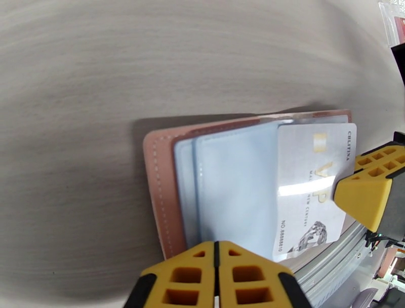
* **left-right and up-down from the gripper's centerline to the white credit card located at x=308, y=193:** 5.6 centimetres to the right, then 1.0 centimetres up
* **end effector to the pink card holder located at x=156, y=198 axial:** 0.6 centimetres
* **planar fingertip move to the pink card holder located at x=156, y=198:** 2.4 centimetres to the left, then 2.9 centimetres up
